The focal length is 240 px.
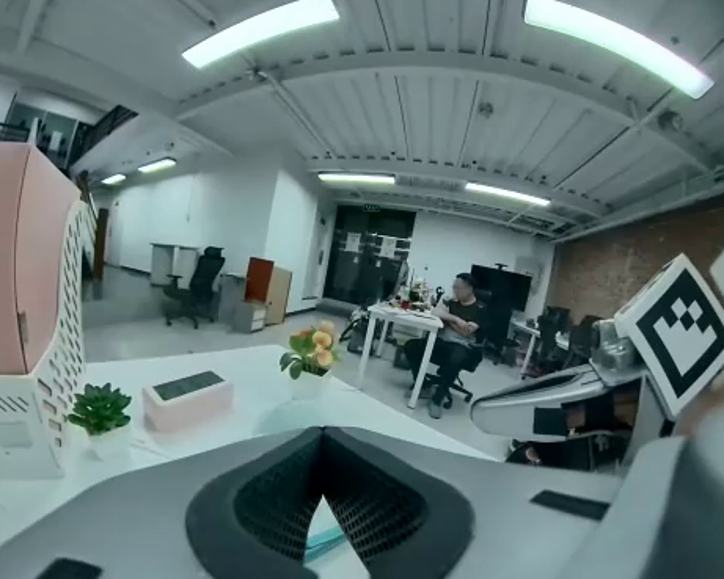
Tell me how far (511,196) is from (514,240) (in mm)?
1216

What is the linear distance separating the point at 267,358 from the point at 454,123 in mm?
3081

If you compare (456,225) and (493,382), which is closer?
(493,382)

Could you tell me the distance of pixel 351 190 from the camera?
478.4cm

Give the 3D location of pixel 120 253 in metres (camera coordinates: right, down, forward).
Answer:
(-5.131, -0.937, 3.546)

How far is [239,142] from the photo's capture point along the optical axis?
3212 mm

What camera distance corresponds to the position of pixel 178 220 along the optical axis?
3.409 meters

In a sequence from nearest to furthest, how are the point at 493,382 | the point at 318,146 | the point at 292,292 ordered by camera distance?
1. the point at 493,382
2. the point at 318,146
3. the point at 292,292

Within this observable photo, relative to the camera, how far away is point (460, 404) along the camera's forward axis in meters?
2.203

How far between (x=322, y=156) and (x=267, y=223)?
1.535 m

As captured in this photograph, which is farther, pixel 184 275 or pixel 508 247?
pixel 508 247

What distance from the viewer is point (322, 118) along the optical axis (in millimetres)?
2691

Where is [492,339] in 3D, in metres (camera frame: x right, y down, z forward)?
(2.326, 0.844, 4.000)

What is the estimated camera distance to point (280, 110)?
2443 mm

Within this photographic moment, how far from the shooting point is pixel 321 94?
2.209 m

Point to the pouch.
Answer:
(322, 543)

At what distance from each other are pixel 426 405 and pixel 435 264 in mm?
3361

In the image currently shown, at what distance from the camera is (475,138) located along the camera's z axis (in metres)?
2.637
